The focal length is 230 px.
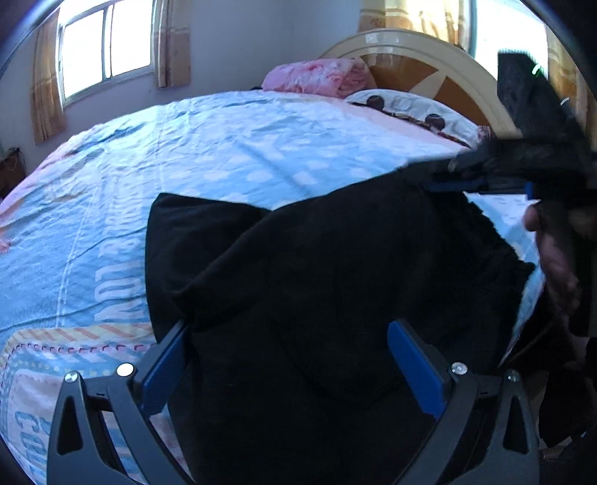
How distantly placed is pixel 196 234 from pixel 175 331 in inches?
2.43

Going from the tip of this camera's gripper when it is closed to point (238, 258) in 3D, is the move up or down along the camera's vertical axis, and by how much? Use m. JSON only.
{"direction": "up", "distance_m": 0.033}

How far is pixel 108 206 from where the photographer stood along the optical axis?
8.55 inches

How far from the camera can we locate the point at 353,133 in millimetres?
450

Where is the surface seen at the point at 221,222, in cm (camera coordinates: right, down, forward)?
(-4.4, -2.0, 13.7)

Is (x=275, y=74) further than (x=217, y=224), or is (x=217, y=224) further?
(x=275, y=74)

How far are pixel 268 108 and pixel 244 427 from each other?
2.439ft

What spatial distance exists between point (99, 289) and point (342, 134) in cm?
49.4

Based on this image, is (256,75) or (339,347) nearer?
(339,347)

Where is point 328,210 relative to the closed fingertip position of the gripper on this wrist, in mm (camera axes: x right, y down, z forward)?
(24, -63, 14)

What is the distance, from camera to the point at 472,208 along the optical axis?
6.88 inches

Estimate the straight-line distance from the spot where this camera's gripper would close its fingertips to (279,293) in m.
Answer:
0.02

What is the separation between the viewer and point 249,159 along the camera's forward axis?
0.30 meters

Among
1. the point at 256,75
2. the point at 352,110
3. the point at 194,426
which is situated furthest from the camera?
the point at 256,75

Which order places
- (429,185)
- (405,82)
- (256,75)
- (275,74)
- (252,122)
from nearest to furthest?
(429,185)
(252,122)
(405,82)
(275,74)
(256,75)

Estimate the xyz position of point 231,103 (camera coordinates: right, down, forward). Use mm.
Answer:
(-226, -566, 699)

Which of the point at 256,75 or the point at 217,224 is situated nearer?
the point at 217,224

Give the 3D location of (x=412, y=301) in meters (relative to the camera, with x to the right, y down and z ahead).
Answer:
(0.074, 0.029, 0.124)

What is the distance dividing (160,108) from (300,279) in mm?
1218

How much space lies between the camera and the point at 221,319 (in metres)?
0.10

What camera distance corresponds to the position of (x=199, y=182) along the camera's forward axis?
256 millimetres

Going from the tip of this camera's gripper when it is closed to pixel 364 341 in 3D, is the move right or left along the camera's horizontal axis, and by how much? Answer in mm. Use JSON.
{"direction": "right", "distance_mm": 38}

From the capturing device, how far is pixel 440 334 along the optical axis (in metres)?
0.12

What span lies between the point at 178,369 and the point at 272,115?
60.7cm

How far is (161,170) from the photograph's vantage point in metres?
0.28

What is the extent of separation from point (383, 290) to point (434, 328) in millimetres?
46

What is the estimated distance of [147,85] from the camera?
128.0cm
